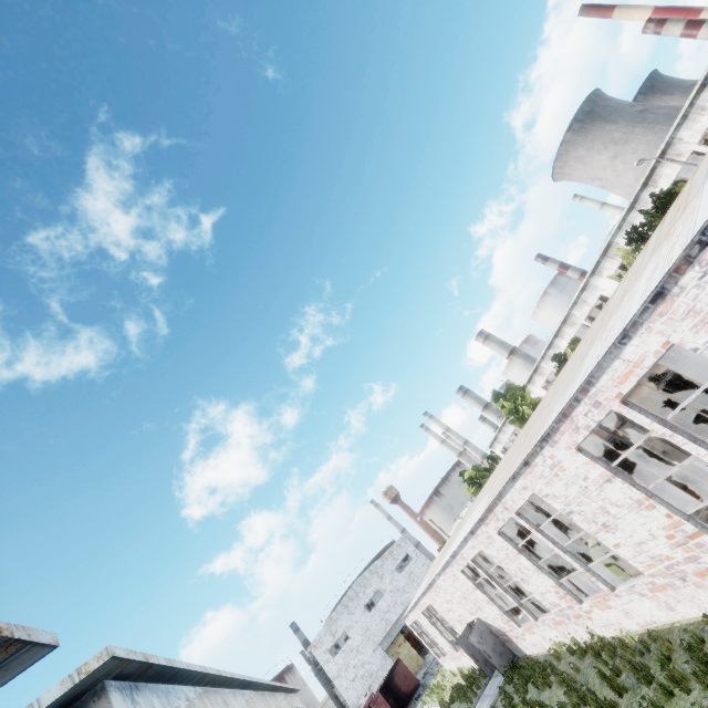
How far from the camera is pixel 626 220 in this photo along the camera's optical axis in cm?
3319

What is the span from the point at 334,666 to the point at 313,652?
298cm

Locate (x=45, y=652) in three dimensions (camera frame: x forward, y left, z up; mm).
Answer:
(4242, 3692, -3573)

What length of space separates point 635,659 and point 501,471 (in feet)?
21.6

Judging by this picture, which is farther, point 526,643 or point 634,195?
point 634,195

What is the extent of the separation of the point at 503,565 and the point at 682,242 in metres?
13.3

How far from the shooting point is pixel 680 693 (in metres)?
7.70

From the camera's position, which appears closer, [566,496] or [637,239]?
[566,496]

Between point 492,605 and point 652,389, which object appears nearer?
point 492,605

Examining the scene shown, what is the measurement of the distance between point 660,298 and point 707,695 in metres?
8.10

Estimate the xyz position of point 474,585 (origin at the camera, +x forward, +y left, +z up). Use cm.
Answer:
(1711, -580, -1120)

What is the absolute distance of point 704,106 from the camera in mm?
26453

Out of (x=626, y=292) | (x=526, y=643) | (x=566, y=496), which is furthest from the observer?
(x=526, y=643)

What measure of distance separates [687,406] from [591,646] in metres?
11.1

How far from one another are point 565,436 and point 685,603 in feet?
16.7

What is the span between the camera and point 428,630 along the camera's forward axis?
1061 inches

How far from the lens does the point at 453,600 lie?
66.0 feet

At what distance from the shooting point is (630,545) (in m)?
9.12

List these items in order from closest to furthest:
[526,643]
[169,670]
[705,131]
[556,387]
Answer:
[169,670]
[556,387]
[526,643]
[705,131]

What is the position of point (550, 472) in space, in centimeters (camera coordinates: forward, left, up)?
(982, -545, -330)

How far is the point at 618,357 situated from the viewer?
6.97 metres

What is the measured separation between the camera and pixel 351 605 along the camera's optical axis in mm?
47344

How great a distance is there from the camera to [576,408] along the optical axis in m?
8.21
